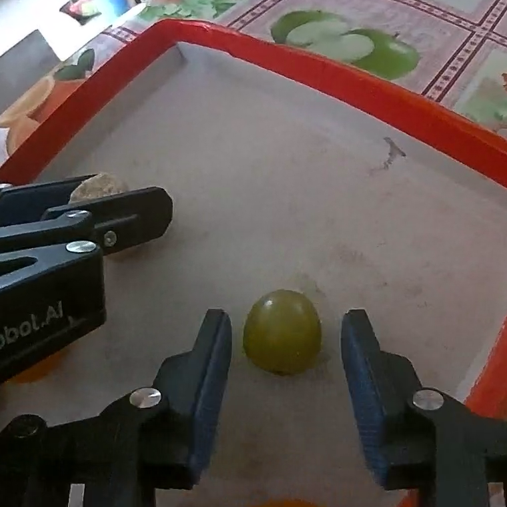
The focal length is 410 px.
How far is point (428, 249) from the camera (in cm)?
13.8
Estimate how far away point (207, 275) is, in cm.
14.6
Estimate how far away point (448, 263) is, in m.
0.134
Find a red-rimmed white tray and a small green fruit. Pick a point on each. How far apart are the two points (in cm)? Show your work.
Red-rimmed white tray: pixel (311, 176), depth ≈ 16.0 cm
Small green fruit: pixel (282, 329), depth ≈ 11.5 cm
Difference across the image ≈ 5.0 cm
Depth difference = 16.0 - 11.5 = 4.5 cm
Total distance = √(difference across the image² + depth difference²) = √(5.0² + 4.5²) = 6.7 cm
